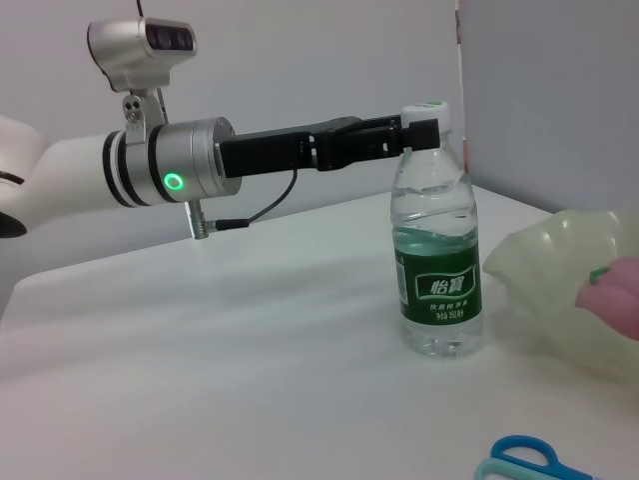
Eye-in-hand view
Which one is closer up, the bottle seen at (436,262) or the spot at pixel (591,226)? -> the bottle seen at (436,262)
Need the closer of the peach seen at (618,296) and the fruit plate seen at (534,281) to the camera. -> the peach
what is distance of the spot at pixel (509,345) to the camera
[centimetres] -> 44 cm
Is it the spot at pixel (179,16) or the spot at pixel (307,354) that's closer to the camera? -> the spot at pixel (307,354)
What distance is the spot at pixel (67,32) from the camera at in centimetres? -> 69 cm
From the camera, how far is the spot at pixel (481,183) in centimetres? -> 85 cm
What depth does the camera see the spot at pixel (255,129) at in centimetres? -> 79 cm
